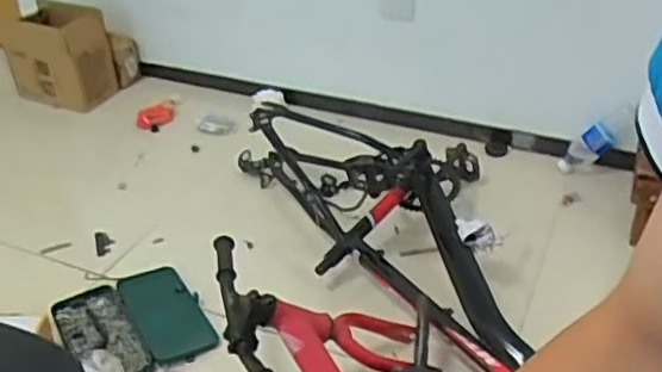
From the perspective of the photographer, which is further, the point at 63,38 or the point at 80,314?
the point at 63,38

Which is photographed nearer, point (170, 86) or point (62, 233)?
point (62, 233)

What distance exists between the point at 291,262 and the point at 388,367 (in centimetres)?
47.1

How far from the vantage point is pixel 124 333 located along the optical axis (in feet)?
4.168

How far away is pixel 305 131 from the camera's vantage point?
61.58 inches

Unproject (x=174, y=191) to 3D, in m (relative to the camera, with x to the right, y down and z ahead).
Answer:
(-0.378, 0.013, 1.703)

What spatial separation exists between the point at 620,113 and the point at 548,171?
20.5cm

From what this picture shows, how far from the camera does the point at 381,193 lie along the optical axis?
139.7 cm

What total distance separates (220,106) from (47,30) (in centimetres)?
47.7

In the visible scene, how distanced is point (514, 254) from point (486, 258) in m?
0.084

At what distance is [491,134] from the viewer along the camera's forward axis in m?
1.759

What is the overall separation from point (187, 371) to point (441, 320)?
44.3 cm

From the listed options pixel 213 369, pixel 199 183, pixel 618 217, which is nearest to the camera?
pixel 213 369

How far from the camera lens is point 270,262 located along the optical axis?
150.5 centimetres

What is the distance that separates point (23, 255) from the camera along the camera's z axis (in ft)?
4.945

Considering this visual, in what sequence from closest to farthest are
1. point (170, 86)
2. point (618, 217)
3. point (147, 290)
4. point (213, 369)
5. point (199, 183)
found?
1. point (213, 369)
2. point (147, 290)
3. point (618, 217)
4. point (199, 183)
5. point (170, 86)

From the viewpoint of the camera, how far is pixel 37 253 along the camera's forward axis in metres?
1.497

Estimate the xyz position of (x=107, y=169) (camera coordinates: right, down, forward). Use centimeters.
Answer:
(-54.3, -3.9, 171.8)

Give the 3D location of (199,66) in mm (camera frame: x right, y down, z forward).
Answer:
(-496, -451, 2663)

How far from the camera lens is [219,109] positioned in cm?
188.6

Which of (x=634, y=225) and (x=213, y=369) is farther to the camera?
(x=634, y=225)

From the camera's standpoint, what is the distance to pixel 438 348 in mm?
1250

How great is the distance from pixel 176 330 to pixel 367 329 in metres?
0.392
